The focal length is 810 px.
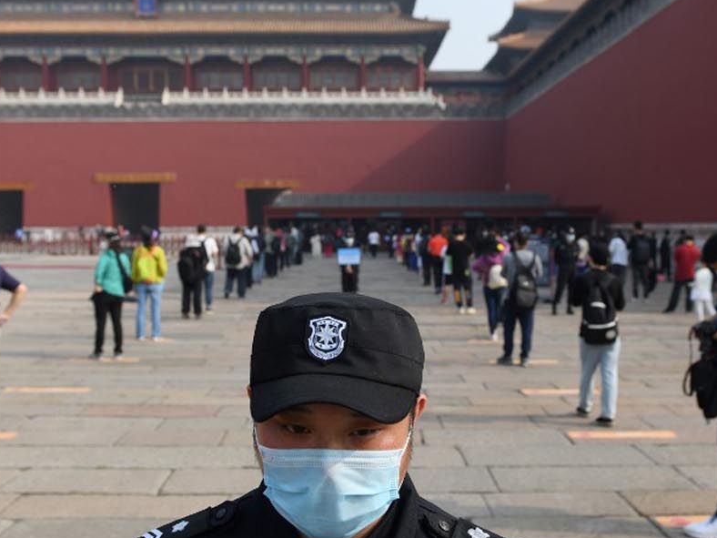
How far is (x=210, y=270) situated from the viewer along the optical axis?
38.1ft

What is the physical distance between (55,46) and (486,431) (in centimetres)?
3181

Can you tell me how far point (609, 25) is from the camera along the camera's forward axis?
23.7 metres

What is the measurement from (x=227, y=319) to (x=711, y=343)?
8169 millimetres

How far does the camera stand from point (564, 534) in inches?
137

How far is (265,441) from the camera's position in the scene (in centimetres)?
122

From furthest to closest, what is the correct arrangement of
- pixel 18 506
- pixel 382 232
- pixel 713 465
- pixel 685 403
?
pixel 382 232, pixel 685 403, pixel 713 465, pixel 18 506

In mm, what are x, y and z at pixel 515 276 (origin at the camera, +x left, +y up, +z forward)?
(-1438, -65, 7447)

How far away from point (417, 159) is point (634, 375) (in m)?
26.0

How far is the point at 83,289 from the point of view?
15279mm

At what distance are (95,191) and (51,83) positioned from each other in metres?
5.42

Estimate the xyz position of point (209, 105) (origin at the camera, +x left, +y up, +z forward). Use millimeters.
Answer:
(5900, 6494, 31818)

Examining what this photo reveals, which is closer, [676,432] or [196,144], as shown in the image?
[676,432]

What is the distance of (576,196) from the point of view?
26.6 metres

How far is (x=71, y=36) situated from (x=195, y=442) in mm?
30890

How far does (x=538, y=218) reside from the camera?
25.9 m

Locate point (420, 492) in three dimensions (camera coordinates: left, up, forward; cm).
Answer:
(-31, -111, 406)

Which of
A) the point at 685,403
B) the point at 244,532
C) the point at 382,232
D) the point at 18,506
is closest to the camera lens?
the point at 244,532

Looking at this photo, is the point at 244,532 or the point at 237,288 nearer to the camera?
the point at 244,532

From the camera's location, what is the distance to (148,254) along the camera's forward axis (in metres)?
8.65

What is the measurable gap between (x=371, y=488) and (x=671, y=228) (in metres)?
20.1

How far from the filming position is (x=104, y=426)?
528cm

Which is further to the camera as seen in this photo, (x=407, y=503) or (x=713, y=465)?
(x=713, y=465)
